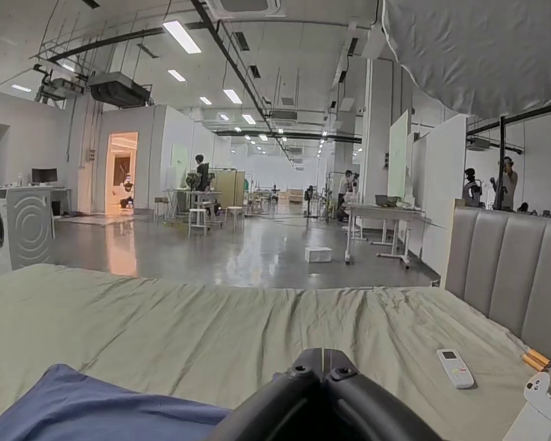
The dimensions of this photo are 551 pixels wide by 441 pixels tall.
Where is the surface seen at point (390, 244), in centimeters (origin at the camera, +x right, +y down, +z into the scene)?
(197.7, 41.7, 451.7)

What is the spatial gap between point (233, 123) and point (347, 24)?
4152 mm

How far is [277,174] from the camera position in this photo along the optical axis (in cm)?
751.1

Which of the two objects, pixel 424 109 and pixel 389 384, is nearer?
pixel 389 384

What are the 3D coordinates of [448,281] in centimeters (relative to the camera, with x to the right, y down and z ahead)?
(68.7, 24.5, 95.7)

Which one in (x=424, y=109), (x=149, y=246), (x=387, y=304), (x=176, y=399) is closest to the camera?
(x=176, y=399)

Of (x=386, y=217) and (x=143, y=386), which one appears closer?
(x=143, y=386)

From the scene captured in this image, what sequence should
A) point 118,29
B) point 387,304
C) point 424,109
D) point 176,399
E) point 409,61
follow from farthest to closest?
point 424,109, point 118,29, point 409,61, point 387,304, point 176,399

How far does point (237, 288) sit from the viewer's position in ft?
3.325

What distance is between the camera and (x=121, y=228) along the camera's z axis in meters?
5.311

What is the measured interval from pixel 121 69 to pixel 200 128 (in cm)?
286.2

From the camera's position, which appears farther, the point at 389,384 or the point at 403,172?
the point at 403,172

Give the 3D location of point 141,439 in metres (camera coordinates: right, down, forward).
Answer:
(-0.221, 0.320, 0.310)

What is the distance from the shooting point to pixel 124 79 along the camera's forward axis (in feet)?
18.904

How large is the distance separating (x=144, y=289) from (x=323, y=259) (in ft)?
8.698

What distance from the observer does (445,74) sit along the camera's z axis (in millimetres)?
943

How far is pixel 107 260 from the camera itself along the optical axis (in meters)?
3.224

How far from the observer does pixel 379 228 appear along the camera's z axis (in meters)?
5.438

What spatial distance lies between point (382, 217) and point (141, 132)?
260.41 inches

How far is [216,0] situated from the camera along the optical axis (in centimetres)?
285.1

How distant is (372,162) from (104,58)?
7397mm

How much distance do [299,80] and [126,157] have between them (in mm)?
5355

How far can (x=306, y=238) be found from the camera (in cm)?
503.7
